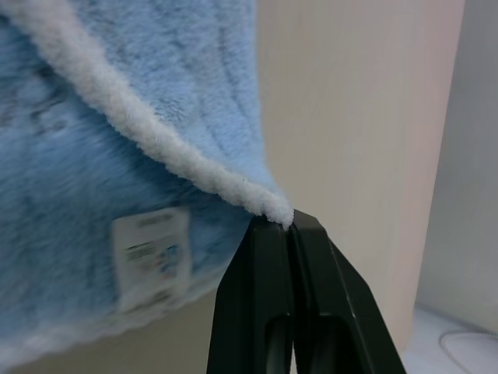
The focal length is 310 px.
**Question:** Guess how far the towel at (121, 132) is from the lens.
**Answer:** The towel at (121, 132) sits about 6.8 centimeters away.

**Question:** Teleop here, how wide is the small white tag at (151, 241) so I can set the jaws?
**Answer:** Best guess: 2.1 centimeters.

